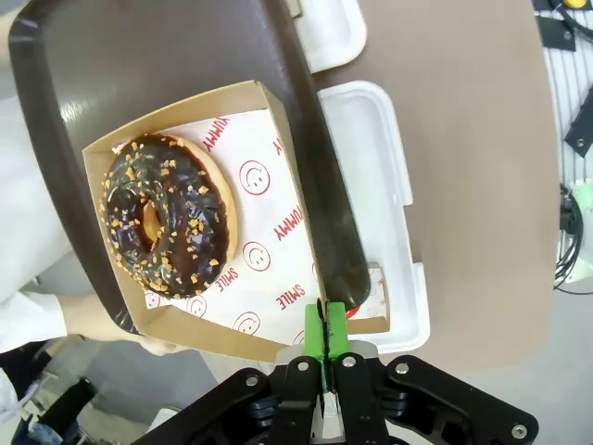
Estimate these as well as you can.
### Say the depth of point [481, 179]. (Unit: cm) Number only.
45.4

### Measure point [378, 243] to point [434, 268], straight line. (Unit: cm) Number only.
11.4

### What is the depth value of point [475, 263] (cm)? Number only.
51.0

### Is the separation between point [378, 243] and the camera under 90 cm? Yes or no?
yes

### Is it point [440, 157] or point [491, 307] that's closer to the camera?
point [440, 157]

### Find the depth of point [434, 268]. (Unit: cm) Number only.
52.1

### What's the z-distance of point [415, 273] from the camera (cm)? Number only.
51.7

